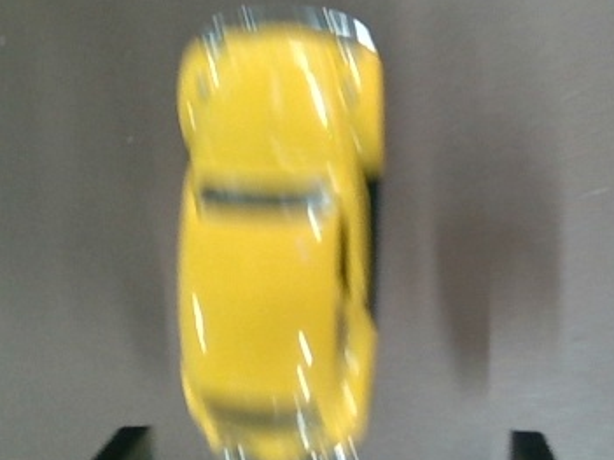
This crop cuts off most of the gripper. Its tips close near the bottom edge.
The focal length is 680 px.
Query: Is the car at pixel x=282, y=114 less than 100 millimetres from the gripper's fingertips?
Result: Yes
